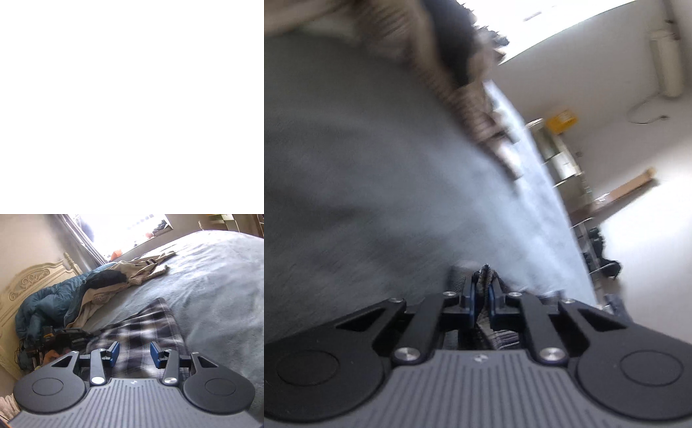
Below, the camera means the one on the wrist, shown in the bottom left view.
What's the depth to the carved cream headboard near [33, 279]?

1.049 m.

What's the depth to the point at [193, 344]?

0.213 m.

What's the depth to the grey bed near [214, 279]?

0.320 m.

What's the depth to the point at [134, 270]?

0.729 m.

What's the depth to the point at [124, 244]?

2.441 m.

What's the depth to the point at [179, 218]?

1.468 m.

